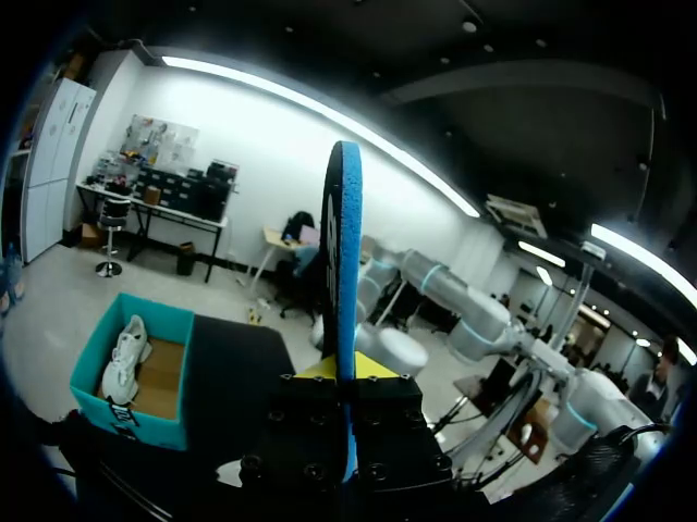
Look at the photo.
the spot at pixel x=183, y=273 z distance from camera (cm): 221
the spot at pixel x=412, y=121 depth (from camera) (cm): 282
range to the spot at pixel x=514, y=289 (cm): 552
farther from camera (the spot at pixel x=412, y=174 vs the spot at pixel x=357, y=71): spot at pixel x=412, y=174
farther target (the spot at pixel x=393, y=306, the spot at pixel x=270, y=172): spot at pixel x=393, y=306
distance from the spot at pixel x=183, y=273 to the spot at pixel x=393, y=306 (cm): 296
